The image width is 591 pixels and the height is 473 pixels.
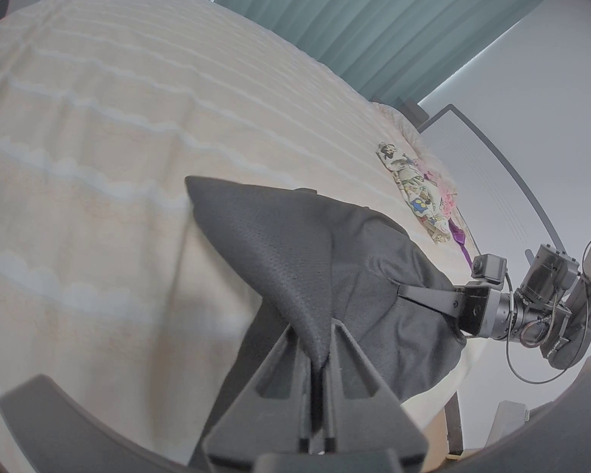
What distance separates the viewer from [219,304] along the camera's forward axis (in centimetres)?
12.4

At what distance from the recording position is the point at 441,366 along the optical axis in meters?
0.155

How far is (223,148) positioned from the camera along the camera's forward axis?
185 mm

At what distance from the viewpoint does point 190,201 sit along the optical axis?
0.141m

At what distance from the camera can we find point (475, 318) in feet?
0.448

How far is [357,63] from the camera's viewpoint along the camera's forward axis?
3.564ft

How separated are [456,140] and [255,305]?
1.575m

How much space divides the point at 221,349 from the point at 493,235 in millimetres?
1283

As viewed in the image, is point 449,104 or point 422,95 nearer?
point 449,104

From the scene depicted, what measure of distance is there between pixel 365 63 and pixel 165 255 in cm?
171.9

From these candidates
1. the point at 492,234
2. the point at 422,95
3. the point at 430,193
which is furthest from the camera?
the point at 422,95

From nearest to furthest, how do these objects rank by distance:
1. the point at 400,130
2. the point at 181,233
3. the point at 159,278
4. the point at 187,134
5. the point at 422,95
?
the point at 159,278
the point at 181,233
the point at 187,134
the point at 400,130
the point at 422,95

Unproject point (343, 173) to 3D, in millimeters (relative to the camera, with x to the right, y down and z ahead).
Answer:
(80, -106, 313)

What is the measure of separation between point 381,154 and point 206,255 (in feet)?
1.672

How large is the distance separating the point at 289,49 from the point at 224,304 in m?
1.015

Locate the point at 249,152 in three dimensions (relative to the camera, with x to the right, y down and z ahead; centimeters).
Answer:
(-5.2, -9.2, 20.5)

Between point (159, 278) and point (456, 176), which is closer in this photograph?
point (159, 278)

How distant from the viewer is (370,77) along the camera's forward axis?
1.191m

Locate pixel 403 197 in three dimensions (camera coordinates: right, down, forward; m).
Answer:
(0.268, -0.094, 0.444)

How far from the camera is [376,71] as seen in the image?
114.3 cm

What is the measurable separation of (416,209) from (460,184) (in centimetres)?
94.4

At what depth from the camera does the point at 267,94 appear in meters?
0.298

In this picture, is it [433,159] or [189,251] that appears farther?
[433,159]
